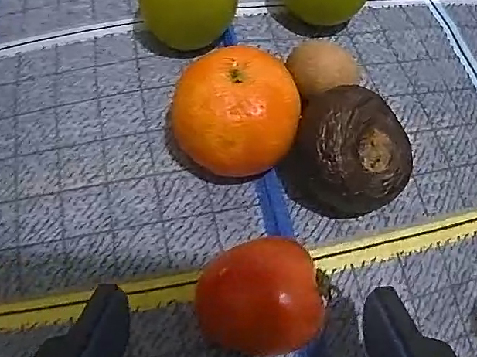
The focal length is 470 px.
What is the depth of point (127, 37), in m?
0.181
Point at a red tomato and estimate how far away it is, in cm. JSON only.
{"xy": [257, 296], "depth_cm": 11.0}
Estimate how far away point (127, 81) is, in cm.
16.9
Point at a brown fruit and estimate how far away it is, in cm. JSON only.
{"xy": [321, 66], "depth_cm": 15.2}
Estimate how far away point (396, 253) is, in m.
0.146
